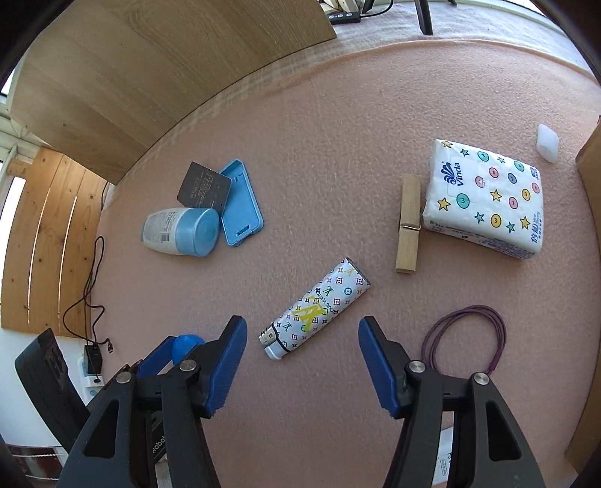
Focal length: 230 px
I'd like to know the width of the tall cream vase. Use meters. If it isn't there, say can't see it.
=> can't see it
